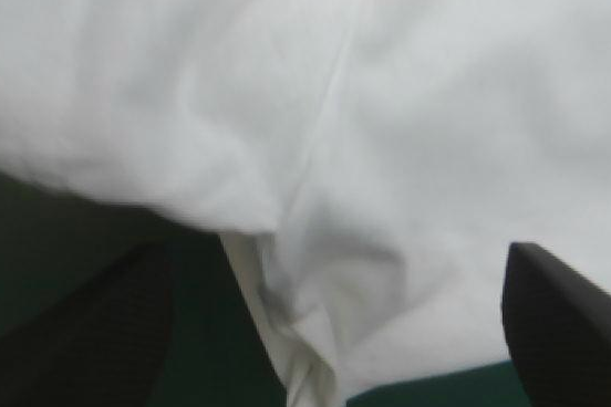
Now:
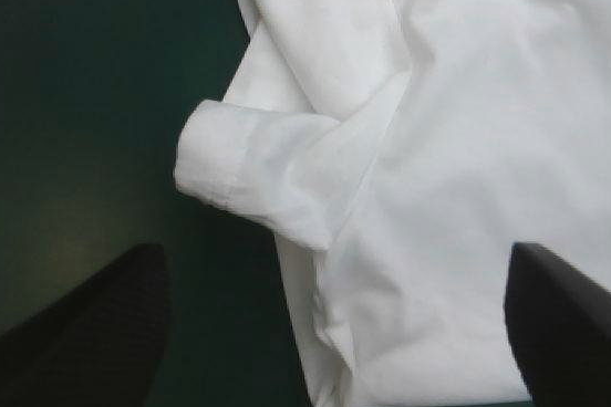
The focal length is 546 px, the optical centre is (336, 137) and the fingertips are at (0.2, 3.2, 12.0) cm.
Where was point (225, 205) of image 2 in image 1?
[65, 190]
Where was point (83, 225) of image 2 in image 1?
out of view
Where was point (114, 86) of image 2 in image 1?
out of view
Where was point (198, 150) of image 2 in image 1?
out of view
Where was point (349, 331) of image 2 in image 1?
[325, 315]
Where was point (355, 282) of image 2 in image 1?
[329, 253]
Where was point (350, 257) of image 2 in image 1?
[317, 227]
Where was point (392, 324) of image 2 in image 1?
[387, 297]
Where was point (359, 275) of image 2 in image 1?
[333, 246]
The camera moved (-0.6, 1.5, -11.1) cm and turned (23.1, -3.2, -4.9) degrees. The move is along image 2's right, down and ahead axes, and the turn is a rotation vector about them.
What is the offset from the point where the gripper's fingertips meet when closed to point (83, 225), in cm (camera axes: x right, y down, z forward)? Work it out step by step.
In image 1: out of view, so can't triangulate
Estimated depth ≈ 25.0 cm
Right of the camera ≈ -11.4 cm
Down from the camera ≈ 4.0 cm
Offset = (right, down, depth) - fingertips = (-11.4, 4.0, 25.0) - (0.2, 3.2, 12.0) = (-11.6, 0.8, 13.0) cm
Between the fingers? no
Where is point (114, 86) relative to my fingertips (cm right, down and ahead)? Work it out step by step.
In image 1: out of view, so can't triangulate
Estimated depth ≈ 25.4 cm
Right of the camera = (x - centre x) × depth / focal length = (114 - 336) × 25.4 / 546 = -10.3 cm
Down from the camera = (y - centre y) × depth / focal length = (86 - 137) × 25.4 / 546 = -2.4 cm
Offset = (right, down, depth) - fingertips = (-10.3, -2.4, 25.4) - (0.2, 3.2, 12.0) = (-10.5, -5.6, 13.4) cm
Between the fingers? no
